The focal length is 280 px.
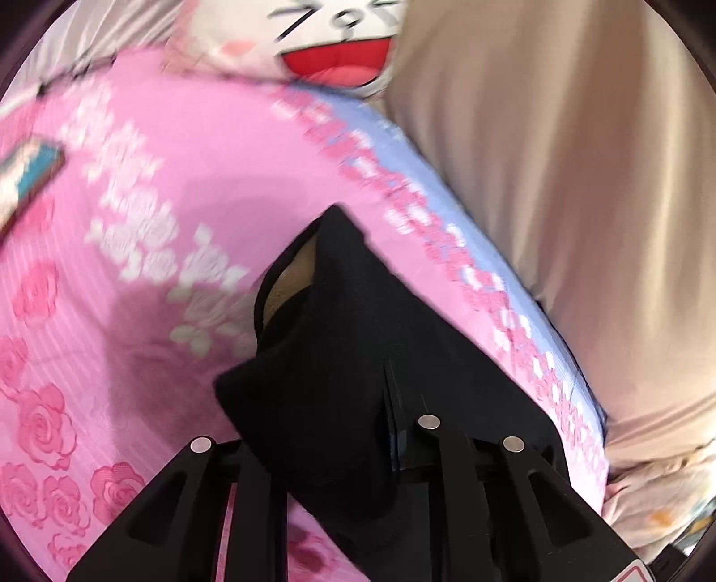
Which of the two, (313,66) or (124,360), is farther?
(313,66)

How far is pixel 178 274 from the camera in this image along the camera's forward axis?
0.14 m

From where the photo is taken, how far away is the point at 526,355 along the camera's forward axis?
1.199 feet

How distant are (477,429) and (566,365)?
43.5 centimetres

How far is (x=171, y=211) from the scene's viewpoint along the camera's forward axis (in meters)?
0.15

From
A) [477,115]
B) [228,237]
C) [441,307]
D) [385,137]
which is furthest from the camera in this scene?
[385,137]

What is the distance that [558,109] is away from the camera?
0.23 meters

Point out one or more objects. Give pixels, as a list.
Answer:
- black cloth [340, 340]

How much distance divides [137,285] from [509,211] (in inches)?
18.48

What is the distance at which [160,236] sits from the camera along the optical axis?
5.38 inches

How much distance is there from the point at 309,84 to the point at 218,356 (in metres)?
0.45

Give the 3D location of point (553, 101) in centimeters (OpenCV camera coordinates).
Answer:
(25.9, -26.7, 22.9)

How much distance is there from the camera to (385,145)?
1.258 feet

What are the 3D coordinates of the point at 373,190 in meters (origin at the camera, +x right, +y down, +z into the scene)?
(0.015, -0.125, 0.300)

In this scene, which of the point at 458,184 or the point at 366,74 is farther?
the point at 458,184

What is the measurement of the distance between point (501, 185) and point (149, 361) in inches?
18.24

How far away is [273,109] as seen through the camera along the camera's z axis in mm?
268

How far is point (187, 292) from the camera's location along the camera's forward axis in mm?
136
